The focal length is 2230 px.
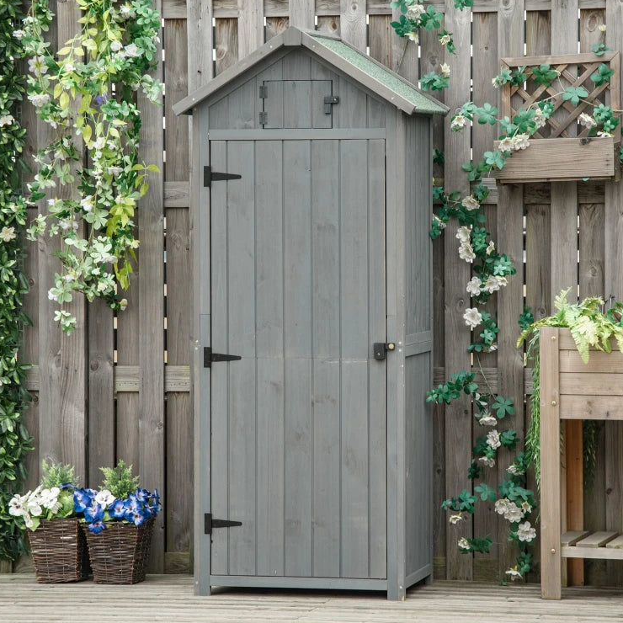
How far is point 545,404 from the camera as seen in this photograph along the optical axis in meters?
8.36

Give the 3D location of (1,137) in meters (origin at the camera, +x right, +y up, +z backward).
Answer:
(-1.32, 0.74, -9.52)

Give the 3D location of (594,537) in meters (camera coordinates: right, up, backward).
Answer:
(1.11, -0.89, -8.76)

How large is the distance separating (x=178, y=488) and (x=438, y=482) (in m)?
1.14

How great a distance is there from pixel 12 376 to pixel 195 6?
70.2 inches

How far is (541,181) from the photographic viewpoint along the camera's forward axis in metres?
8.97

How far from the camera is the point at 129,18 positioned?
9354 mm

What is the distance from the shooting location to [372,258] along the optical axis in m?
8.48

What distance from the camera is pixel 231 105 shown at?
28.4 ft

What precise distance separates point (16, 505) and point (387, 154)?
86.1 inches

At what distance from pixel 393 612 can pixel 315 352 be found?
1.06 metres

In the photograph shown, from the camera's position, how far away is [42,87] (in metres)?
9.29

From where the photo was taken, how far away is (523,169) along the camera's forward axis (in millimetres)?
8915

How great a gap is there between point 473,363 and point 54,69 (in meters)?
2.14

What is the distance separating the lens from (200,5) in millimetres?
9457

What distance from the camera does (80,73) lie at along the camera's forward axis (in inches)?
362

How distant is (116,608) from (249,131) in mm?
1888

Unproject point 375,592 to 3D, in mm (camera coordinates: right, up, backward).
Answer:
(250, -1105, -8785)
